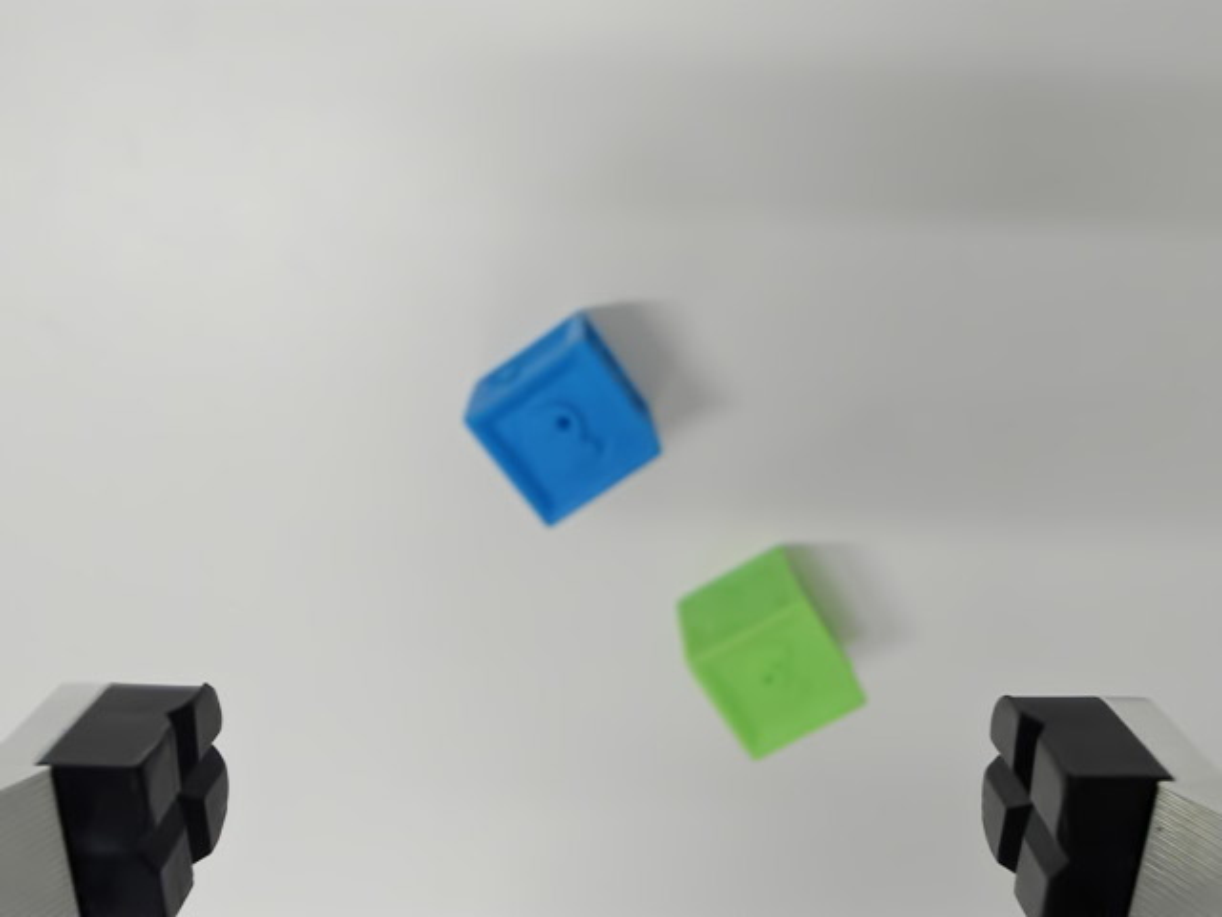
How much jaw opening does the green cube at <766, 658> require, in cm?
5.4 centimetres
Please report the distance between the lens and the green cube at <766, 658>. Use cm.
38.7 centimetres
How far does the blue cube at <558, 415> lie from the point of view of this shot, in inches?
13.8 inches
